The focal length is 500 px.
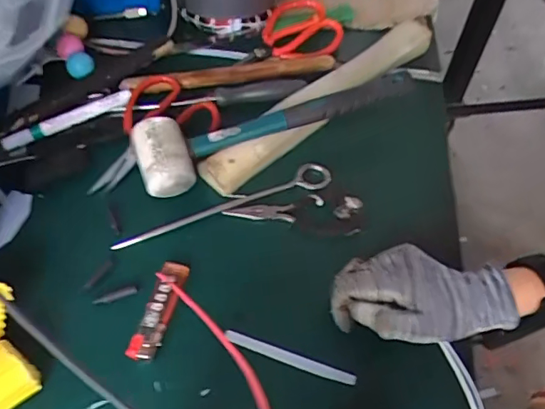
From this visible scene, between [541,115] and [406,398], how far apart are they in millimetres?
1407

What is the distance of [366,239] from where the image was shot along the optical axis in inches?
18.72

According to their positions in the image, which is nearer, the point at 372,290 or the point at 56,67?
the point at 372,290

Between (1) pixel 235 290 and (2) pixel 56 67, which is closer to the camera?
(1) pixel 235 290

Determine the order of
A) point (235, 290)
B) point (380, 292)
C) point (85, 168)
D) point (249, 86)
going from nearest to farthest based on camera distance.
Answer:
point (380, 292), point (235, 290), point (85, 168), point (249, 86)

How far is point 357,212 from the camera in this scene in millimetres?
490

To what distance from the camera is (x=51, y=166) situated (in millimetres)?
500

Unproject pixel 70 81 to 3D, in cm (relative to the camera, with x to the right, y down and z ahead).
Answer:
(-23.1, -14.1, 56.4)

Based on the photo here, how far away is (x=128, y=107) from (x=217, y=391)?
0.308 metres

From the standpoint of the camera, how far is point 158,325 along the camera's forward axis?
0.408 metres

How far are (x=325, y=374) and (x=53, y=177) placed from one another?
1.073 ft

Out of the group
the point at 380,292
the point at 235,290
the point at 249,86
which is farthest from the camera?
the point at 249,86

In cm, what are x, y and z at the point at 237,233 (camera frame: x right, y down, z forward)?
(-3.3, 2.8, 47.3)

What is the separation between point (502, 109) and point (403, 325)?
1.302m

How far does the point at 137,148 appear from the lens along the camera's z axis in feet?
1.570

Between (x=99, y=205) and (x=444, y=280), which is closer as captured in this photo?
(x=444, y=280)

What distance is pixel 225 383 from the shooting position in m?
0.394

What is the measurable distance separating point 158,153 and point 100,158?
0.281ft

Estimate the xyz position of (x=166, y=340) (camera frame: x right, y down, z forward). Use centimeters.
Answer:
(-8.7, 11.2, 40.7)

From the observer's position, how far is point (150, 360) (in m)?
0.396

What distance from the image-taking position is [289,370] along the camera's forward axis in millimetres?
402

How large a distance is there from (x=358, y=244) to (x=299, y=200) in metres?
0.072

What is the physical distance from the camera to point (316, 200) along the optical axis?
495 millimetres
